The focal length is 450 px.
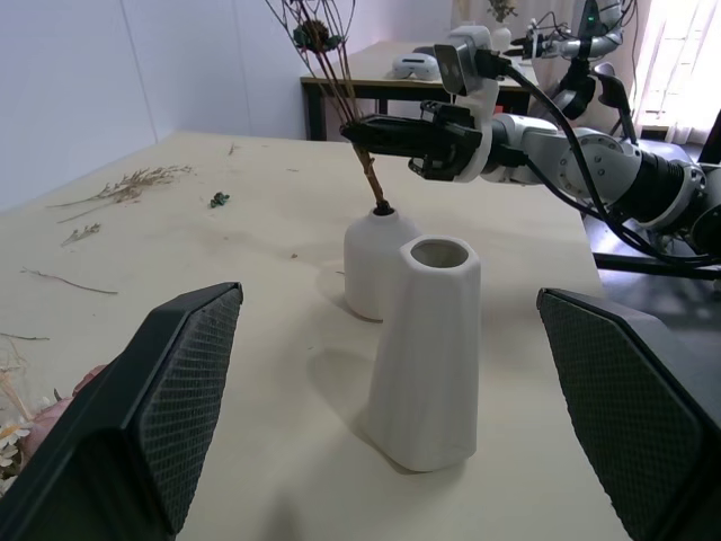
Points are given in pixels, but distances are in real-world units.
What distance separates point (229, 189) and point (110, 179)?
207 mm

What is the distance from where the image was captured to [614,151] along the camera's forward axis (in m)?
0.357

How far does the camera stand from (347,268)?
1.207ft

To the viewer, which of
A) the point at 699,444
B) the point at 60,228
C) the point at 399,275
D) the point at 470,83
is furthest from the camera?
the point at 60,228

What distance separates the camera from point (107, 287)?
43.6 cm

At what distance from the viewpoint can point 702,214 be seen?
0.353m

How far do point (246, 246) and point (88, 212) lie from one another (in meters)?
0.264

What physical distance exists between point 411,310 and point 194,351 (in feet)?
0.499

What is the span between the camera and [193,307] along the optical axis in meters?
0.079

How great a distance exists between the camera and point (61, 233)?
0.540m

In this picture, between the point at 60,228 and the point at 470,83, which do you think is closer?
the point at 470,83

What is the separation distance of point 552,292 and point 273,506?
0.682ft

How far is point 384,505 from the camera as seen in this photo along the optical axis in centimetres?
24.3

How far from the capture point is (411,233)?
35.1 centimetres

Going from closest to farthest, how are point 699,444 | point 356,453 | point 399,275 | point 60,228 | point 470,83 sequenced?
point 699,444 → point 399,275 → point 356,453 → point 470,83 → point 60,228

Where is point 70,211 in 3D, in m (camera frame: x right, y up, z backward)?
(-0.396, 0.085, -0.597)

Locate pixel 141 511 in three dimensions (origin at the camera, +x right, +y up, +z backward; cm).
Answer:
(-3.2, -3.5, -6.3)

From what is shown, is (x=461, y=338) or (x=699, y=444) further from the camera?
(x=461, y=338)

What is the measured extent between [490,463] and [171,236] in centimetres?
43.2

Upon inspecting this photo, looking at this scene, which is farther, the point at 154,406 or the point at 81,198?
the point at 81,198

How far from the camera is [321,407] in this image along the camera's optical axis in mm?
298

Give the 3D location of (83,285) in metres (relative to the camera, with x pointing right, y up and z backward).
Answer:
(-0.278, -0.013, -0.441)

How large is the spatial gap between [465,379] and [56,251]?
1.612ft
